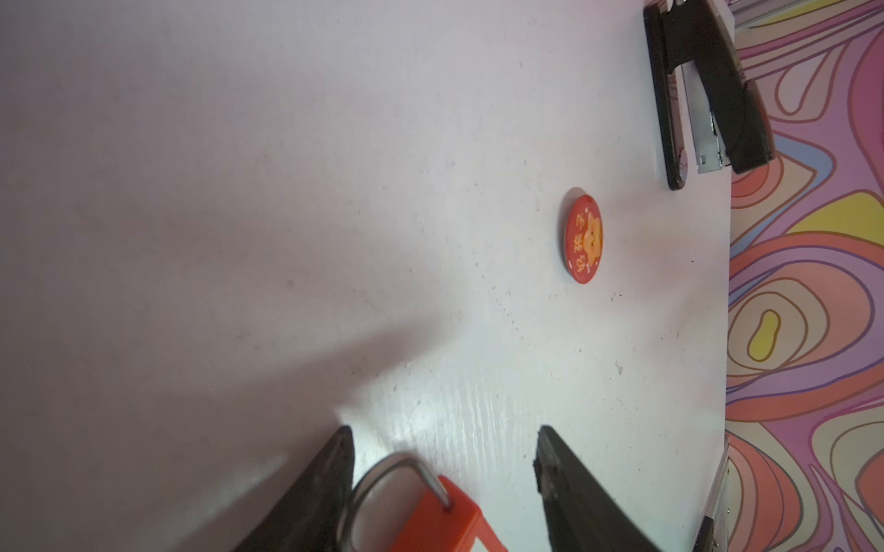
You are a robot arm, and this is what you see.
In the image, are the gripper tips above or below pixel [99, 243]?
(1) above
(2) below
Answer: 2
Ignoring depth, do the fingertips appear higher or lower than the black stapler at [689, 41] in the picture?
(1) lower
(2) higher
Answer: 1
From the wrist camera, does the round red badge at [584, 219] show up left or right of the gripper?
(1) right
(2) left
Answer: 1
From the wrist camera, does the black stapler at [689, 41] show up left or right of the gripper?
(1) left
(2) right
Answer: 2
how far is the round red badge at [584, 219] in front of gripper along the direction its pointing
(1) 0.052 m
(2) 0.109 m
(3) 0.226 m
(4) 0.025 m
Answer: 2
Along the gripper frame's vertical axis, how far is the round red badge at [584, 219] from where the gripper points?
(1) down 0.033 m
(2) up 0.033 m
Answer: 2
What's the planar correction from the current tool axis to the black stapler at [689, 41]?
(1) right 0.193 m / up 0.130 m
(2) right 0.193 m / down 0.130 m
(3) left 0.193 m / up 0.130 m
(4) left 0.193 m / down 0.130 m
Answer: 1
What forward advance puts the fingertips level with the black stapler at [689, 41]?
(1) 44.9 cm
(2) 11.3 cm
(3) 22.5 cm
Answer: 3
